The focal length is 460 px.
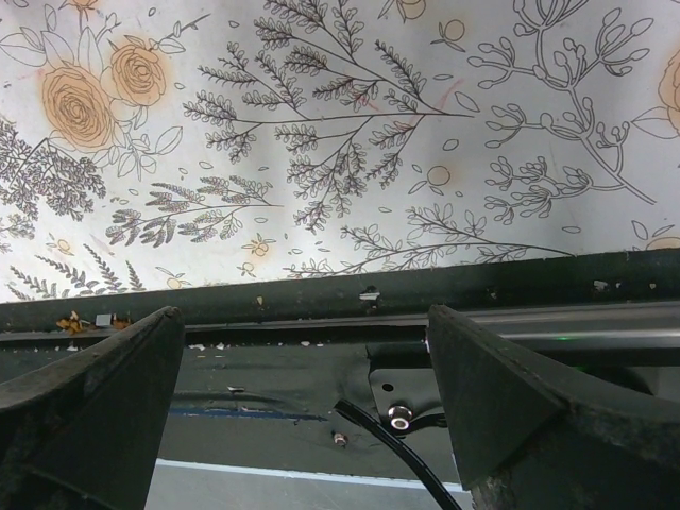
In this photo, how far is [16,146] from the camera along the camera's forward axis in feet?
0.76

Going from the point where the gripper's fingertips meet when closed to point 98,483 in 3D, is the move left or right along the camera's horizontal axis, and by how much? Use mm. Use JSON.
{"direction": "left", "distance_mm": 36}

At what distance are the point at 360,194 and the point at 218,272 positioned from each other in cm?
9.4

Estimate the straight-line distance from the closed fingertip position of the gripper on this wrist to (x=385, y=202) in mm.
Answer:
78

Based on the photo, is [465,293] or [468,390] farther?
[465,293]

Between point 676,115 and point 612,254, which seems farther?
point 612,254

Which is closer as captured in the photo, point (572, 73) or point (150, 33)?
point (572, 73)

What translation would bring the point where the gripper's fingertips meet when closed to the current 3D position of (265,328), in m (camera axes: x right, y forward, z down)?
(-0.034, 0.129, 0.025)

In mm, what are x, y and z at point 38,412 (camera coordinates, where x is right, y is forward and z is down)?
(-47, 67, 25)

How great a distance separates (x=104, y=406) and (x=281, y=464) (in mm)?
267

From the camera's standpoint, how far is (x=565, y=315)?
22.8 centimetres

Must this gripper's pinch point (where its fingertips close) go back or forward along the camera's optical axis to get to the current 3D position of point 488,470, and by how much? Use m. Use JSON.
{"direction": "back", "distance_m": 0.046}

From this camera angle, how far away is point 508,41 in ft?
0.54

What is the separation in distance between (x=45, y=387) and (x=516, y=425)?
87 millimetres

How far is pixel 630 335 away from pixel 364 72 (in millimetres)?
167

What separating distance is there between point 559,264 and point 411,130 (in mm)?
97

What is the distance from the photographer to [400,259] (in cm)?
22.0

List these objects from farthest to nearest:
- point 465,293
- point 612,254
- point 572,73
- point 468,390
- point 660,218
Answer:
point 465,293 → point 612,254 → point 660,218 → point 572,73 → point 468,390

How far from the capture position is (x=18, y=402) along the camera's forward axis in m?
0.07

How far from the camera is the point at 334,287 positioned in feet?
0.85

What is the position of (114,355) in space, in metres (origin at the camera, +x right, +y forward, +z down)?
(-0.049, 0.096, 0.022)

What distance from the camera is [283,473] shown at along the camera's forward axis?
0.33m

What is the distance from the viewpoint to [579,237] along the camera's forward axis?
0.642ft

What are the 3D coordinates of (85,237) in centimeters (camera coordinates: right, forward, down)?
(-14.8, 25.6, -1.0)

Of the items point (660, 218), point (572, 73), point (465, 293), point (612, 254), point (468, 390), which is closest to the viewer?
point (468, 390)

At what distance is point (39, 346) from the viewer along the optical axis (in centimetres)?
33.0

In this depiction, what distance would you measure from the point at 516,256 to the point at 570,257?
0.03 m
